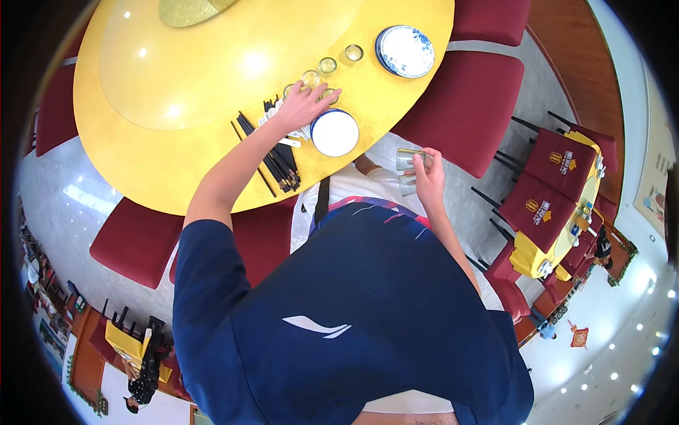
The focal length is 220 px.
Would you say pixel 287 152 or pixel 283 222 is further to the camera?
pixel 283 222

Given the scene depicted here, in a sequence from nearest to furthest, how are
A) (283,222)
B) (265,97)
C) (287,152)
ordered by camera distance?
(265,97)
(287,152)
(283,222)

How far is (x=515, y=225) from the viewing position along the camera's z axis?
4.313ft

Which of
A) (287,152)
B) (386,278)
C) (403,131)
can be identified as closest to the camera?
(386,278)

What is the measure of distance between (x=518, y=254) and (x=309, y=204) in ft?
6.591

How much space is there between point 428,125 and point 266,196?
553mm

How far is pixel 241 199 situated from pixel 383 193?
0.429 meters

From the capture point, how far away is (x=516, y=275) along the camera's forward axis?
6.820 feet

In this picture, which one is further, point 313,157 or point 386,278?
point 313,157

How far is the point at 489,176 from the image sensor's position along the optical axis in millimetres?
1702

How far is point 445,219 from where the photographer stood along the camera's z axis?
439 mm

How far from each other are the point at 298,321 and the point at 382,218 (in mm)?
251

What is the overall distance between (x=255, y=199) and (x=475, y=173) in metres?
0.660

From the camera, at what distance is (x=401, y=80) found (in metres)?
0.524

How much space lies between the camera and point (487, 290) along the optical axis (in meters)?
3.048

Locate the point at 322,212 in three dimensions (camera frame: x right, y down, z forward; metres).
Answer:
(-0.064, -0.011, 0.486)

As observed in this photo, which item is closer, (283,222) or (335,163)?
(335,163)

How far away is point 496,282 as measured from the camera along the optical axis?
5.957 ft

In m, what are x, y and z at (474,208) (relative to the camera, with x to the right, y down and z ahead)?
(1.195, -0.086, 1.862)

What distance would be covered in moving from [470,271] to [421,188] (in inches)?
8.24

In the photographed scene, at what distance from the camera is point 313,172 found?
629 mm

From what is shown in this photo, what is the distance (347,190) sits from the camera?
0.565m

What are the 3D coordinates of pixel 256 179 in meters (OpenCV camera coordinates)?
(-0.280, -0.111, 0.593)
